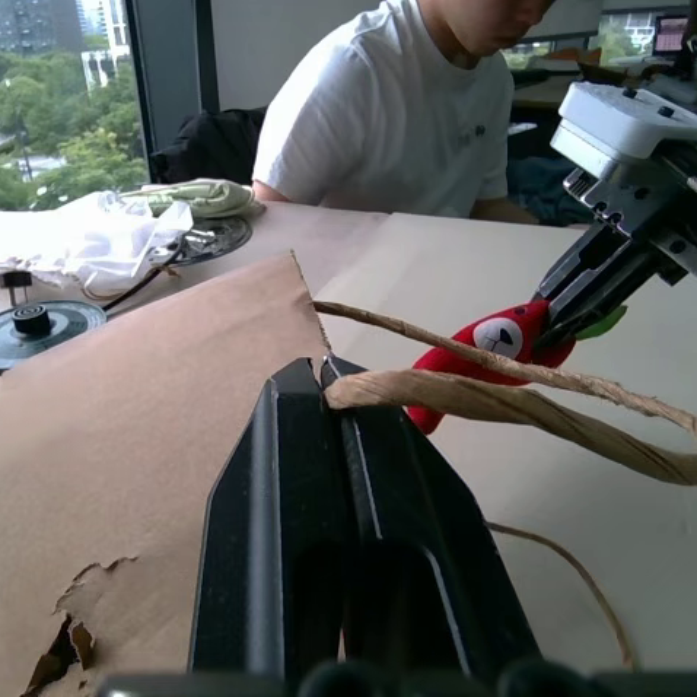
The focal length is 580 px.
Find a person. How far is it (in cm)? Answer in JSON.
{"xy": [417, 114], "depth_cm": 83.0}
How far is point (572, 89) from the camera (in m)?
0.221
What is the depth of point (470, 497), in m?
0.065
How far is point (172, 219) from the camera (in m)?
0.613
